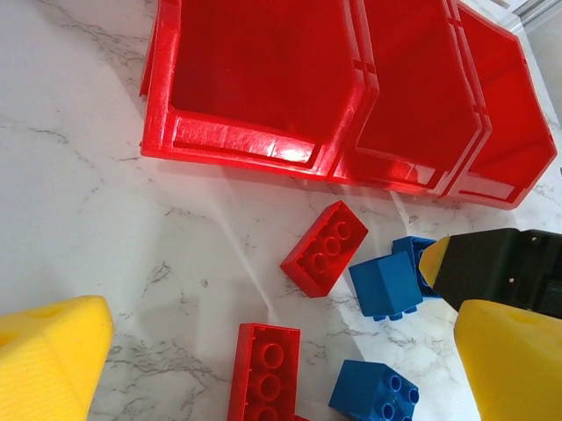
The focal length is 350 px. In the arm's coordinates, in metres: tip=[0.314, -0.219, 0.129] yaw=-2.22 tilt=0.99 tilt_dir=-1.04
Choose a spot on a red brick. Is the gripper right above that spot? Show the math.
Red brick: at (265, 373)
Where the gripper would land: (177, 326)
Error right in the picture ~ 0.046 m
Error up in the picture ~ -0.023 m
Picture right, in the arm's axes = (cos(yaw), sin(yaw)) = (cos(-2.22), sin(-2.22)) = (-0.605, -0.797)
Picture up, in the arm's axes = (-sin(yaw), cos(yaw)) = (0.797, -0.605)
Move = error right * picture right + error up * picture up = 0.046 * (-0.605, -0.797) + (-0.023) * (0.797, -0.605) = (-0.046, -0.023) m
Target = tip + move = (0.314, -0.219) + (-0.046, -0.023) = (0.268, -0.242) m
Distance to move = sqrt((-0.046)**2 + (-0.023)**2) = 0.051 m
Lined up (within 0.02 m)? 0.051 >= 0.02, so no
